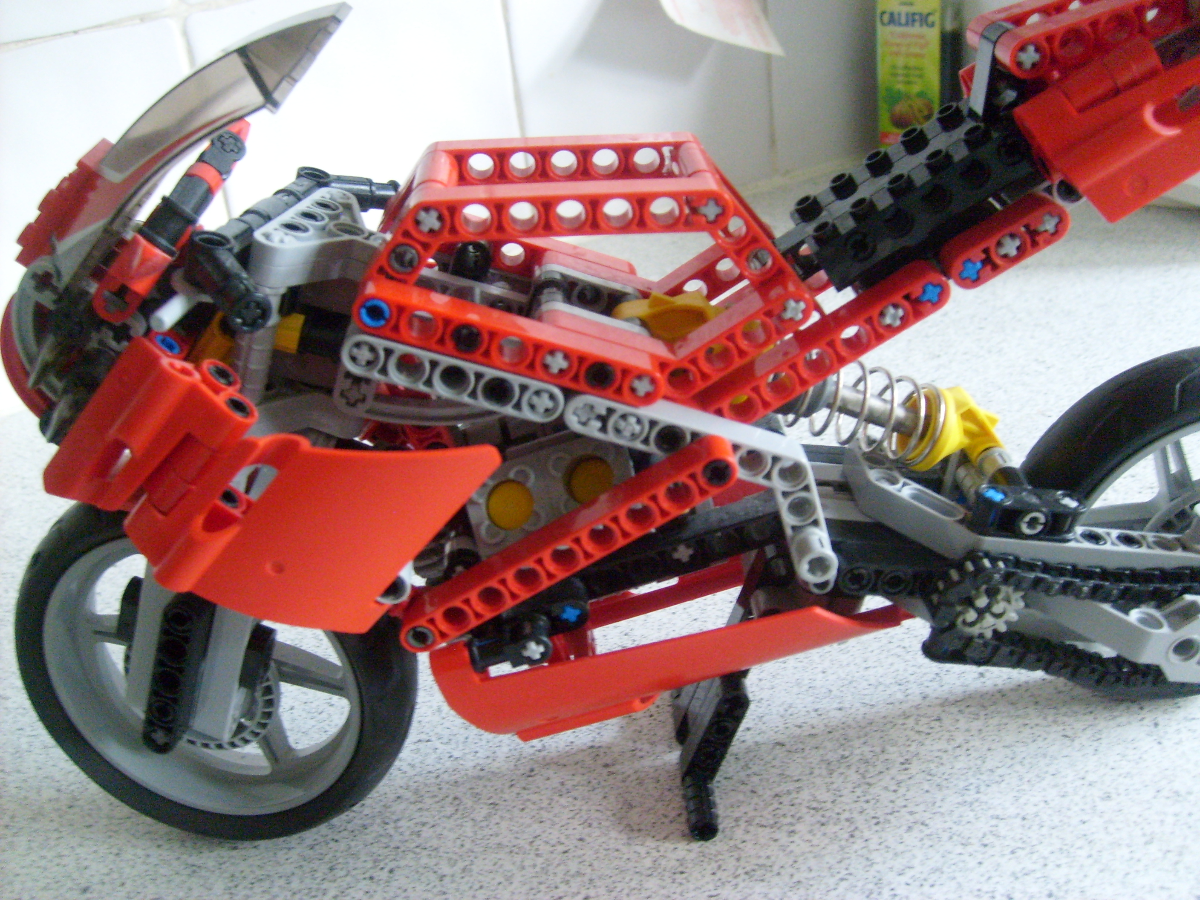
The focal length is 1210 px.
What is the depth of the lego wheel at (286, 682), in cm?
28.0
